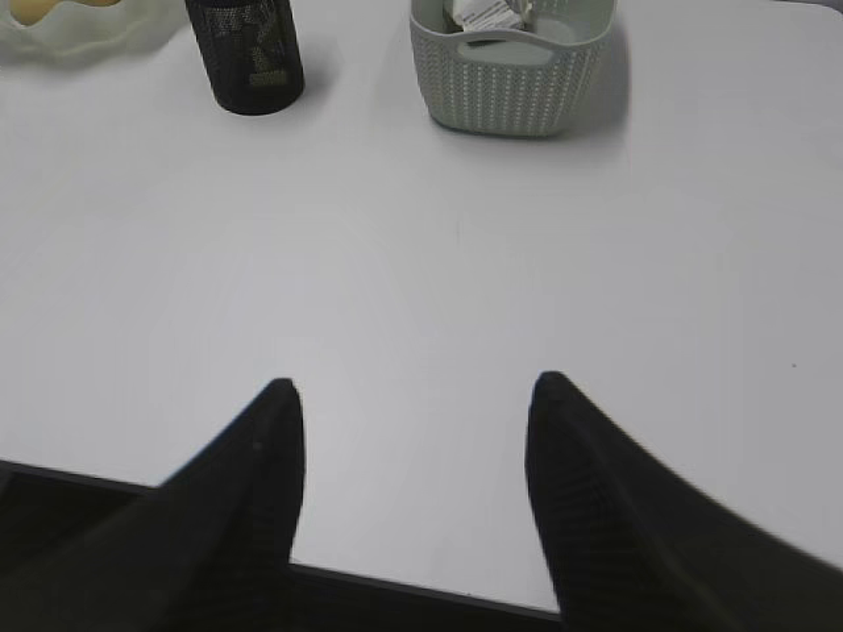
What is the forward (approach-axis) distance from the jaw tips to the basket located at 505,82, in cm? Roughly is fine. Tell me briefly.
Around 38 cm to go.
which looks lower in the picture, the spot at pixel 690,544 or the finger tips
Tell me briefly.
The spot at pixel 690,544 is lower in the picture.
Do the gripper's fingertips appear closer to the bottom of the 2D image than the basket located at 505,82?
Yes.
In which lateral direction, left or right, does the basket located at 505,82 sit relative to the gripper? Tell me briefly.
Right, as far as I can tell.
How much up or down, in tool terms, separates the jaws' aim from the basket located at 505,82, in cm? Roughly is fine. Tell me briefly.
A correction of 2 cm up.
